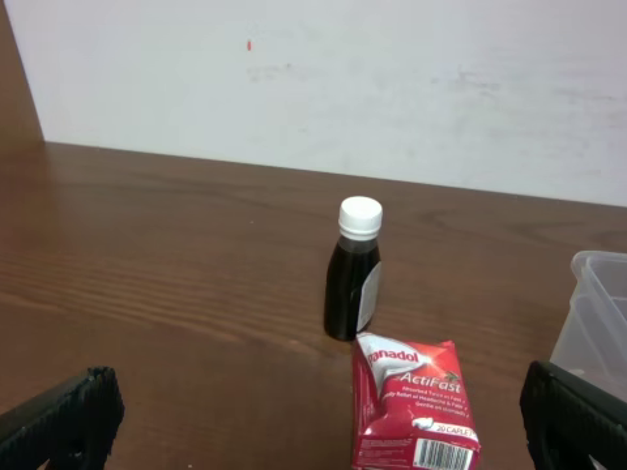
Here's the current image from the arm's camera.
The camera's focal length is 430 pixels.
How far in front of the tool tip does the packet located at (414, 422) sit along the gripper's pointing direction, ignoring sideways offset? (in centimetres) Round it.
10
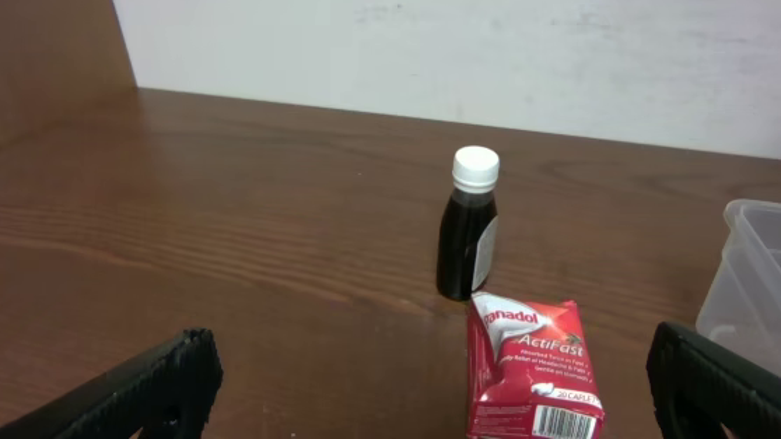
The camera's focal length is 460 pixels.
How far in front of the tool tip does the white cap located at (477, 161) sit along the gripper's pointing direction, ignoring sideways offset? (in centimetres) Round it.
20
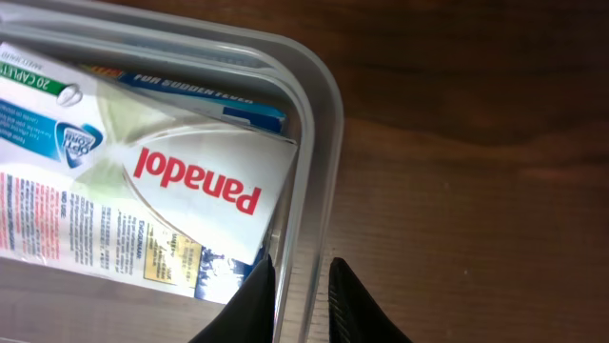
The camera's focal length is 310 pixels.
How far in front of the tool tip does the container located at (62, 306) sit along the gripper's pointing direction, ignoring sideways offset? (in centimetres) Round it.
7
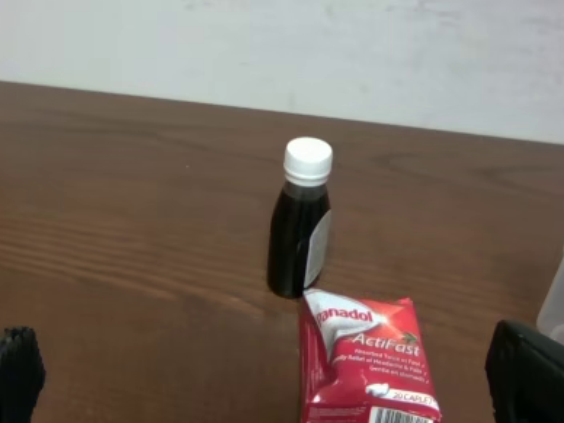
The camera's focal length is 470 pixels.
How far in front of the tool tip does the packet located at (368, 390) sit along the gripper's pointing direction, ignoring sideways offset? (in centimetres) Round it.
10
